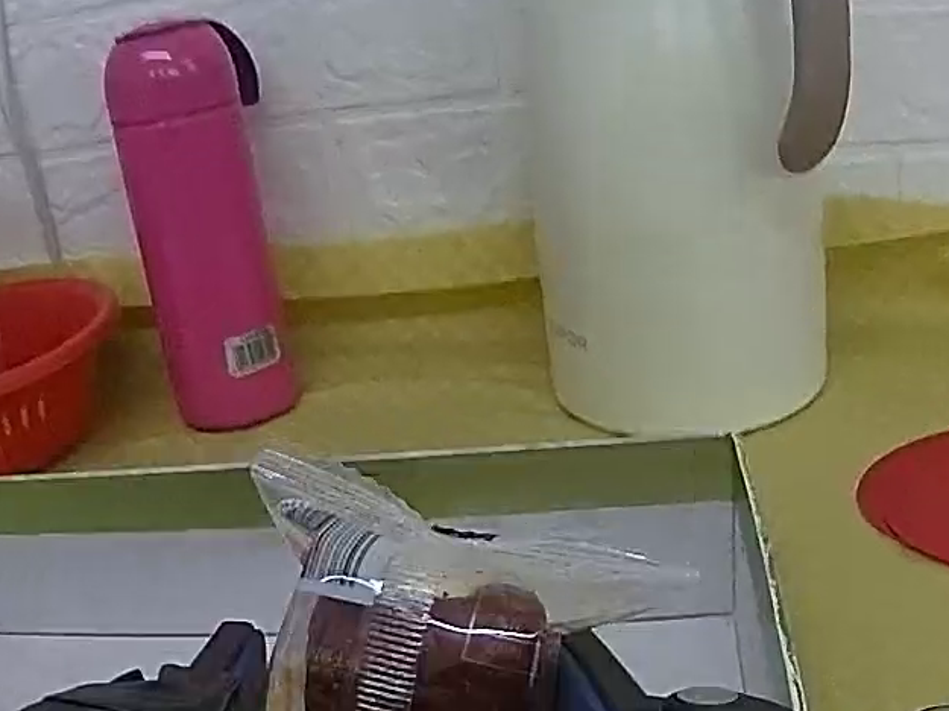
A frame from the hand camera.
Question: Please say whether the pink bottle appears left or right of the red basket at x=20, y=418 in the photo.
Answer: right

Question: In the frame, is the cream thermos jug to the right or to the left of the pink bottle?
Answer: right

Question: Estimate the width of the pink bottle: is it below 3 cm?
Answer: no

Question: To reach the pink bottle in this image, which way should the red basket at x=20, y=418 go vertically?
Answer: up

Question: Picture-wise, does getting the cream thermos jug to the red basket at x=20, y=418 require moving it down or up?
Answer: down

